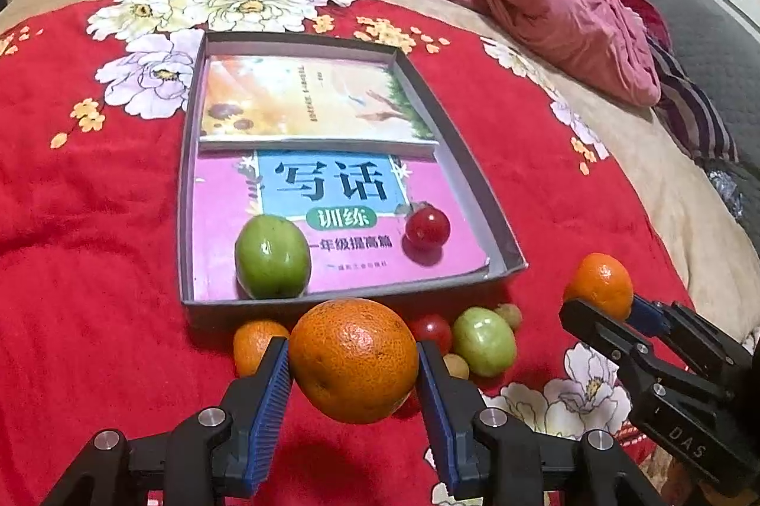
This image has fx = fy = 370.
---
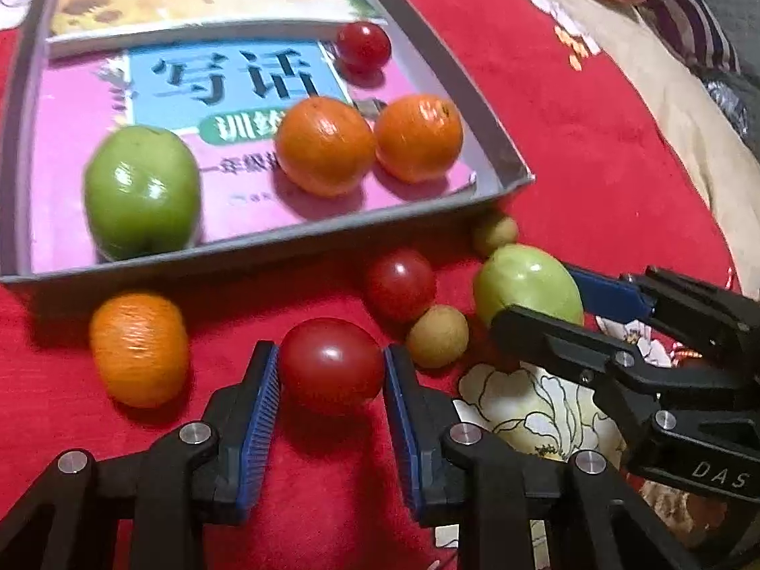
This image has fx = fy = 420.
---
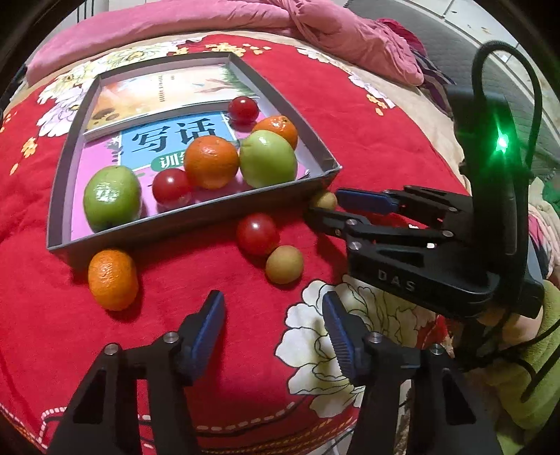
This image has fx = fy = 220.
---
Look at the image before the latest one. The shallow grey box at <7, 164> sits 11.5cm from the camera.
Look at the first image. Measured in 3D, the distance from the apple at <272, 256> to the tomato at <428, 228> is 11.0cm.
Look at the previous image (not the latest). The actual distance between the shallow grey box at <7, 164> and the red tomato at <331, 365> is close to 13.5cm.
